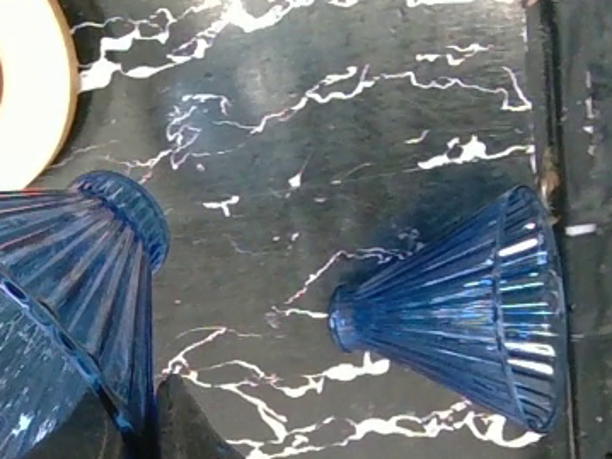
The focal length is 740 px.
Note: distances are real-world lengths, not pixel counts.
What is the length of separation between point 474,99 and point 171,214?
13.8 centimetres

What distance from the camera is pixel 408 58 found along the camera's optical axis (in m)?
0.32

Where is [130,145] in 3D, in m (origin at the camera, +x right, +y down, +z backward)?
(-0.080, -0.038, -0.333)

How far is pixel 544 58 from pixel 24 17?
20.8 cm

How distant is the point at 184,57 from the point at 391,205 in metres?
0.11

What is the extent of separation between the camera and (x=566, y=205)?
0.34 metres

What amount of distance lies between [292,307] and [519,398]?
0.379 feet

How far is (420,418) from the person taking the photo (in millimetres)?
372

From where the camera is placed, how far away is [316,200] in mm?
340

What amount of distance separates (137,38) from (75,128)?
50mm

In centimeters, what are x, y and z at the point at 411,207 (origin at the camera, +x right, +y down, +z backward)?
(4.4, -0.9, -33.9)

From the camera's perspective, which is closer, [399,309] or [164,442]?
[164,442]

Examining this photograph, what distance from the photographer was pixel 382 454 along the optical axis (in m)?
0.38

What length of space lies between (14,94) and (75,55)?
31 mm

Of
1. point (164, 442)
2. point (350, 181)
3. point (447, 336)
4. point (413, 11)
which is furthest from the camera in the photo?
point (350, 181)

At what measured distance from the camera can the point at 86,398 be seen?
113 mm

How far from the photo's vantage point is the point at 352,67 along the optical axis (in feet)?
1.06

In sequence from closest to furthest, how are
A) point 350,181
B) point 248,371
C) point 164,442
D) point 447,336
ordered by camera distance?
point 164,442, point 447,336, point 350,181, point 248,371

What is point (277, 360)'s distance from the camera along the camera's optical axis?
1.198ft

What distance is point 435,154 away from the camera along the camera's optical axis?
332mm

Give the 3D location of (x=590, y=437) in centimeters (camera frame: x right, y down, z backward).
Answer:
(13.3, 10.0, -37.5)

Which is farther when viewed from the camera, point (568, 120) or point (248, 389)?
point (248, 389)

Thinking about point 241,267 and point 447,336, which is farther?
point 241,267
